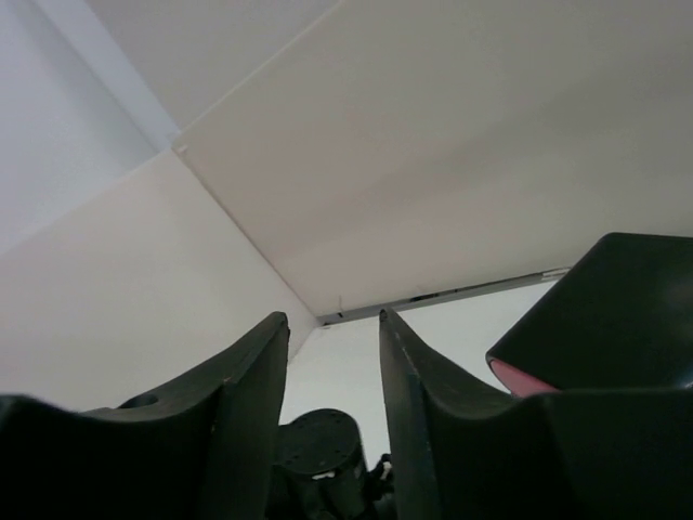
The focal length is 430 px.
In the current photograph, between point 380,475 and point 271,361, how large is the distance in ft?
0.811

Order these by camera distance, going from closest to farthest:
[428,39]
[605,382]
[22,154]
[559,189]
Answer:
[605,382], [428,39], [559,189], [22,154]

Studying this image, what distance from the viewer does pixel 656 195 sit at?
2.039ft

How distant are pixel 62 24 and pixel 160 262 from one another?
57.5 cm

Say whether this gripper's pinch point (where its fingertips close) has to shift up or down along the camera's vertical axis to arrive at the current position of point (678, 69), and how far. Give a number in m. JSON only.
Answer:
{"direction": "up", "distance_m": 0.259}

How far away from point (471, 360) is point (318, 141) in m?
0.488

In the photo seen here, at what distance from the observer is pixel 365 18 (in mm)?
656

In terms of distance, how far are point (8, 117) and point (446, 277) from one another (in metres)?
0.911

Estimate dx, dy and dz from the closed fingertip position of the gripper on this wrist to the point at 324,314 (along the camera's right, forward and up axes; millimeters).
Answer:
(-60, 1007, -119)

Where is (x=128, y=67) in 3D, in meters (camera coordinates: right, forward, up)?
(-0.488, 0.938, 0.433)

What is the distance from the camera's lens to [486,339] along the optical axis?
0.714m

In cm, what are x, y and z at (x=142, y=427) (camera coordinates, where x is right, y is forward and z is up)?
(-2.1, 4.4, -1.7)

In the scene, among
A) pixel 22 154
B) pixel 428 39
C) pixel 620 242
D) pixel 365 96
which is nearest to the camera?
pixel 620 242

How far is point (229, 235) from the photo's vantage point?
3.431 ft

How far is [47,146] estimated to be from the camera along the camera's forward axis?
84.4cm

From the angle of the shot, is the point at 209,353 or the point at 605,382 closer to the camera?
the point at 605,382

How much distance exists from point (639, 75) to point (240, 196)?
787mm

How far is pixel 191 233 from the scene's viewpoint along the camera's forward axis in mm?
976

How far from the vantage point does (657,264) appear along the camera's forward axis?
1.201 feet

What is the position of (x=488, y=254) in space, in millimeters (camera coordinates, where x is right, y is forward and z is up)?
(266, 812, 18)

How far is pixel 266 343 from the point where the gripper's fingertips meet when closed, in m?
0.043

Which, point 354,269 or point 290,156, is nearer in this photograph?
point 290,156

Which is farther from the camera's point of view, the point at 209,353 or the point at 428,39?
the point at 209,353

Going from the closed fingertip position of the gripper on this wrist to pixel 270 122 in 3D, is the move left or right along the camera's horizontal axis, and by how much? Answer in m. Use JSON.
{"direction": "left", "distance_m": 0.151}

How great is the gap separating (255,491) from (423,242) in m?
0.795

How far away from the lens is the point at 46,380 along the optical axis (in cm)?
71.8

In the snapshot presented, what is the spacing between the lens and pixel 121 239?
33.89 inches
